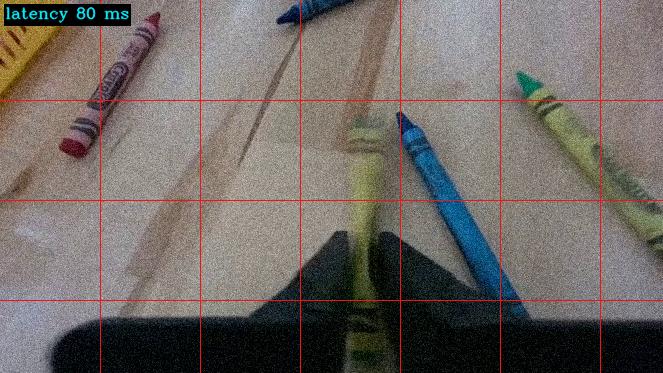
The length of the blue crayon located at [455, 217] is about 73 millimetres.
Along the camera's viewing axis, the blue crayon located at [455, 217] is 103 millimetres out.
